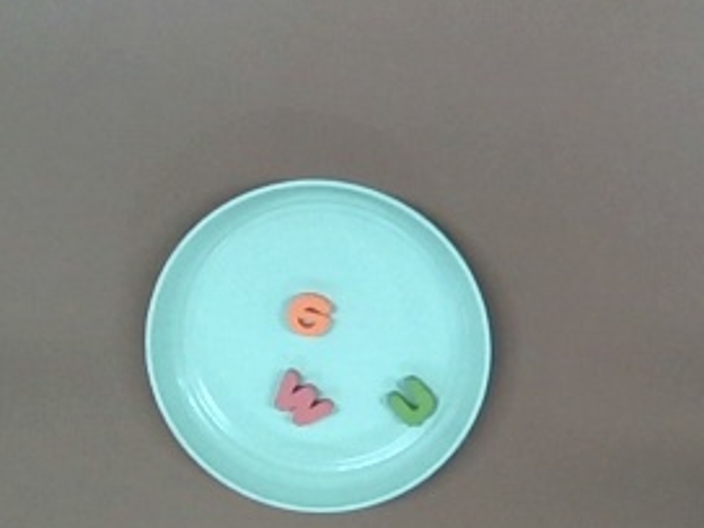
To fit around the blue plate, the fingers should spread 19.9cm.
